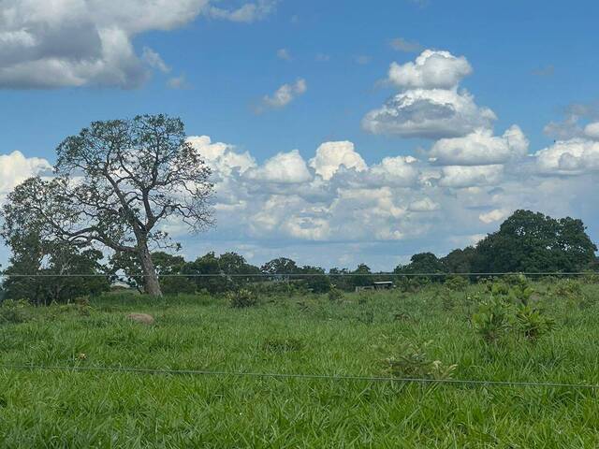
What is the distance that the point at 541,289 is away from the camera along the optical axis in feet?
56.7

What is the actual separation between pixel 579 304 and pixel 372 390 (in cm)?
826

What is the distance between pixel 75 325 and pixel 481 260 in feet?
75.9

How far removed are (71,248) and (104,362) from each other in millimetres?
19928

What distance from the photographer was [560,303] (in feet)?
46.1

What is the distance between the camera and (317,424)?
5.53 m

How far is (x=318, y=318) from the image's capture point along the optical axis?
14594mm

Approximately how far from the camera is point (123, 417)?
5.82 metres

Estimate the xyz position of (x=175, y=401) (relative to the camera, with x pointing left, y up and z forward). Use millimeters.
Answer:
(1013, -1448, 6262)

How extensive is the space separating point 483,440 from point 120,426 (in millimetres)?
2577

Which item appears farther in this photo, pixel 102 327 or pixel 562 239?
pixel 562 239

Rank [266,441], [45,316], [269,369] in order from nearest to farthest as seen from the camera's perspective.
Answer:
1. [266,441]
2. [269,369]
3. [45,316]

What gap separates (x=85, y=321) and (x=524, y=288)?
24.3 feet

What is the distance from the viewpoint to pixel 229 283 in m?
18.6

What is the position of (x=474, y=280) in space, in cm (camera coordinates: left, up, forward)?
(-496, -158, 2178)

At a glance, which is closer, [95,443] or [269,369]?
[95,443]

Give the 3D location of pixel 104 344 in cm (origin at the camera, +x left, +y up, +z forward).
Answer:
(249, -153, 978)

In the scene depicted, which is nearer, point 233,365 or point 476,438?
point 476,438

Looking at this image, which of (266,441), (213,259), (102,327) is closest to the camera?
(266,441)

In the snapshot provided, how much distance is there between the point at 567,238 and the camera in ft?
108

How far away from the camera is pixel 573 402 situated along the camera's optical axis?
235 inches

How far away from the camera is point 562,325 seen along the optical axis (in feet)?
34.7

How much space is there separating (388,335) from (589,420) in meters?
5.15
